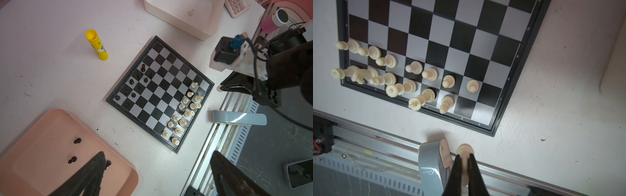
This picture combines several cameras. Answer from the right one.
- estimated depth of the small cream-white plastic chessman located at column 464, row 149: 100 mm.
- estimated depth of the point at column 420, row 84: 158 mm.
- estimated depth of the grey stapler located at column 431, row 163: 161 mm.
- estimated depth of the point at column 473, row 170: 72 mm.
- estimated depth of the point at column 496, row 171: 208 mm.
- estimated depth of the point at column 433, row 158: 163 mm.
